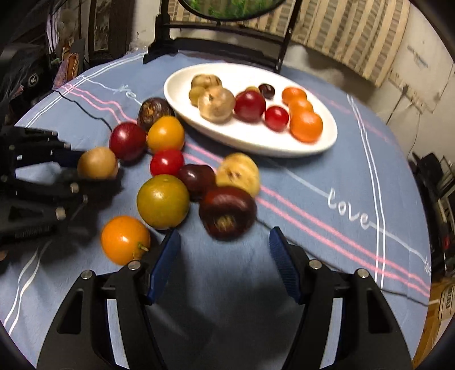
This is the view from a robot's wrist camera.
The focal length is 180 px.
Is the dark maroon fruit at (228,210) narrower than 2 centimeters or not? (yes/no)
No

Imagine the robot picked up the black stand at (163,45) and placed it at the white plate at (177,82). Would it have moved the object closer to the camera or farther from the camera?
closer

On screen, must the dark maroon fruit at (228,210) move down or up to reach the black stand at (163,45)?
up

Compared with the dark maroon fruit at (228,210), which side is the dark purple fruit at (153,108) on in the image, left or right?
left

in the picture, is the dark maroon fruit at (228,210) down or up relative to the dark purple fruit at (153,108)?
down

